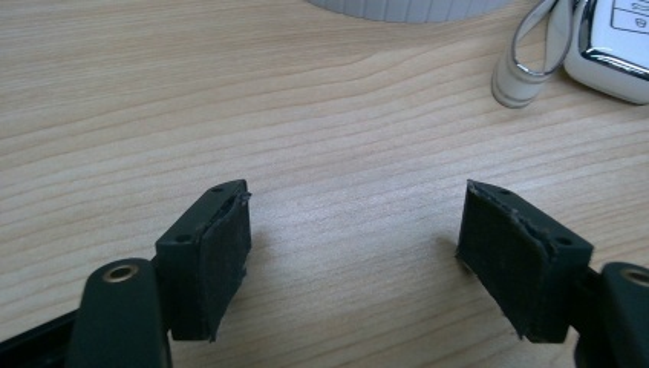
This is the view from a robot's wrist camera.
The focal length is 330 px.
Distance of the surface at (282, 201) relative to the surface at (391, 203)?
Options: 0.169 m | 0.079 m | 0.037 m | 0.017 m
0.037 m
Range to the surface at (522, 42)?
Options: 0.367 m | 0.154 m | 0.238 m | 0.099 m
0.154 m
What is the distance between the camera and the surface at (603, 227)?
Options: 0.108 m | 0.046 m | 0.071 m
0.108 m
What's the depth of the surface at (282, 201) in this frame?
Options: 0.013 m | 0.055 m | 0.114 m | 0.026 m
0.114 m
